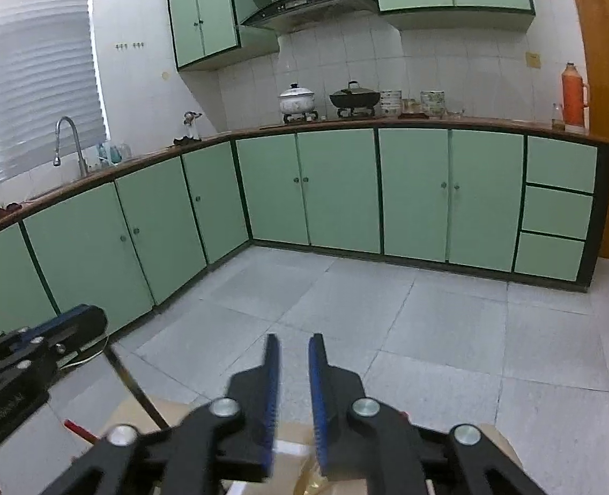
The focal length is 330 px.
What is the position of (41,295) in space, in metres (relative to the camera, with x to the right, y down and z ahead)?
(-1.116, 0.187, 1.058)

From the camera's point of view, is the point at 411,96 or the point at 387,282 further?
the point at 411,96

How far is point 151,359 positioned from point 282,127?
138.3 cm

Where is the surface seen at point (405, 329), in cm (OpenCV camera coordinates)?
(41.6, 33.1, 128.3)

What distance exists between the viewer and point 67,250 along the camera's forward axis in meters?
1.15

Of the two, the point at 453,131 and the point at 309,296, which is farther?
the point at 309,296

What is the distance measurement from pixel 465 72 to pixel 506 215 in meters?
0.90

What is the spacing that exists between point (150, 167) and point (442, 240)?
1513mm

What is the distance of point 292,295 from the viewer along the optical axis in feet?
5.34

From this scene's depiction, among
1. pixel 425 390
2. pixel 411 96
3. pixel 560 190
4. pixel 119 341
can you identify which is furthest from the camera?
pixel 411 96

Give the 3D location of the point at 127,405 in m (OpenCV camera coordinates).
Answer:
(-0.286, 0.252, 0.431)

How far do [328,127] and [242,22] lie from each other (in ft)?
3.19

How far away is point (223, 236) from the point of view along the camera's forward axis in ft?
6.62

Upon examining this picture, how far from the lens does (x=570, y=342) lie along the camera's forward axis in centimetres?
98.2

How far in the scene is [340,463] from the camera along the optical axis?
61 millimetres

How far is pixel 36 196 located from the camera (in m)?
1.36

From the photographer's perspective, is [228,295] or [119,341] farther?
[228,295]

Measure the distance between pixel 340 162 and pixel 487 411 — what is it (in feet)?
4.41

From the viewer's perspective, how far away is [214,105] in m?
2.44

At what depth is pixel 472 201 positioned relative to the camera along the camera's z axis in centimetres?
140.7

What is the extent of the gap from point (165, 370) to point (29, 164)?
4.457 feet

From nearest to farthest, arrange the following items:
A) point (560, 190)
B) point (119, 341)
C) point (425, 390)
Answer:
point (425, 390) → point (560, 190) → point (119, 341)

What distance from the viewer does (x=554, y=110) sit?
1095 millimetres
